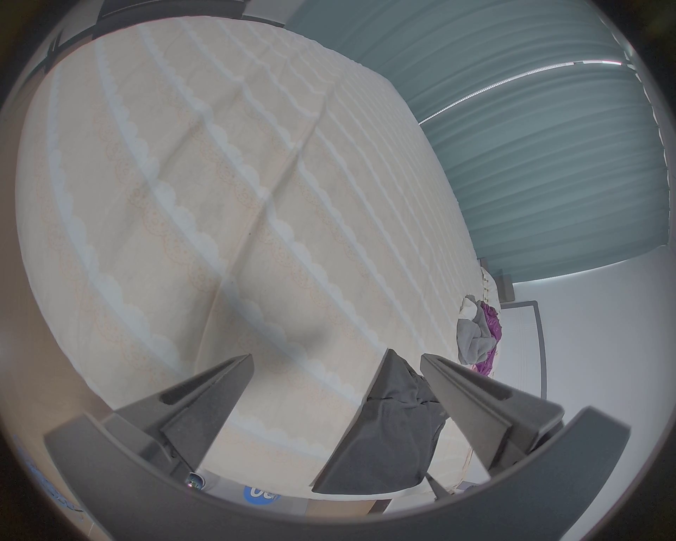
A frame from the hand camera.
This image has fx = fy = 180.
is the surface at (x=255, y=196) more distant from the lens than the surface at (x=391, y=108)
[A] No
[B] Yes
[A] No
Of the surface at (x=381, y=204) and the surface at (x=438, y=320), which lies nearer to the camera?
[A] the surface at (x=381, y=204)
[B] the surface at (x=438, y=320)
[A] the surface at (x=381, y=204)
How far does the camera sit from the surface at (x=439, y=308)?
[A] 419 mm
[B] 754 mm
[A] 419 mm
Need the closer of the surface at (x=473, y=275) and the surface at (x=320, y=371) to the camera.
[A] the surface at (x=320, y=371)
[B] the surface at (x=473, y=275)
[A] the surface at (x=320, y=371)
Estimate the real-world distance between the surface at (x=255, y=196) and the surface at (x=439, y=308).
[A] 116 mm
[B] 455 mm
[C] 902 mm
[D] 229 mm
[B] 455 mm
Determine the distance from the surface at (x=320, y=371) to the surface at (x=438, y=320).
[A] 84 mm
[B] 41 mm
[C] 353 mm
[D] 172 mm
[C] 353 mm
